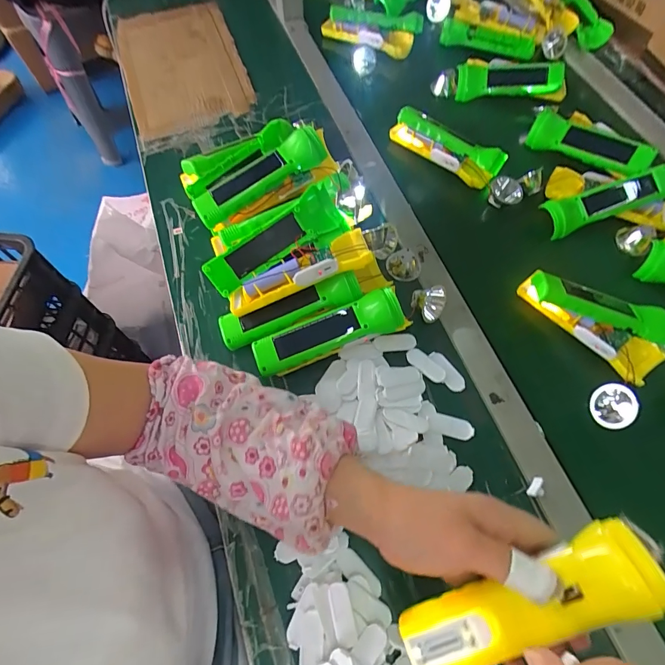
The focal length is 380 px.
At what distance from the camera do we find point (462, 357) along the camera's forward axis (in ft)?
1.43

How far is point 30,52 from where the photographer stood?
1416 mm

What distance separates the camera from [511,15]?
2.244ft

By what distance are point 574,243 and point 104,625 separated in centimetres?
64.3

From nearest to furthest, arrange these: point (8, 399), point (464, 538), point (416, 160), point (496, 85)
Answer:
point (8, 399)
point (464, 538)
point (416, 160)
point (496, 85)

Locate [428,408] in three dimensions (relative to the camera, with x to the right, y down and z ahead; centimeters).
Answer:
(10.3, 8.0, 40.9)

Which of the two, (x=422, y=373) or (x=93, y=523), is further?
(x=422, y=373)

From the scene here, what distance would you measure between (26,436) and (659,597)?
376 mm

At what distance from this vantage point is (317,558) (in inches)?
13.97

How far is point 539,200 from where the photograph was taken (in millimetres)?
536

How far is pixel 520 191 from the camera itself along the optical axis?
1.693 feet

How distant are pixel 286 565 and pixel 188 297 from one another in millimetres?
317

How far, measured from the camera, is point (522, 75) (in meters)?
0.67

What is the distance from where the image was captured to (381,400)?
0.41 metres

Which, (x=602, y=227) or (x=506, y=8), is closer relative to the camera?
(x=602, y=227)

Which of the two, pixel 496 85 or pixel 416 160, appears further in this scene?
pixel 496 85

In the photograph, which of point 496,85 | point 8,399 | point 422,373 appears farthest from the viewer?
point 496,85

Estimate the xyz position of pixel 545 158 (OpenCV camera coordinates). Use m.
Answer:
(0.334, -0.273, 0.602)

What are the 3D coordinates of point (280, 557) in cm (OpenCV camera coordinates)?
(-4.8, 20.9, 35.7)

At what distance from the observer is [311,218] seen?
427 millimetres

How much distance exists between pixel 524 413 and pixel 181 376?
0.35 metres

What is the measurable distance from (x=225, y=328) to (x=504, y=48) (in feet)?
2.29

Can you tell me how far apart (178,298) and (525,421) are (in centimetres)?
42.5
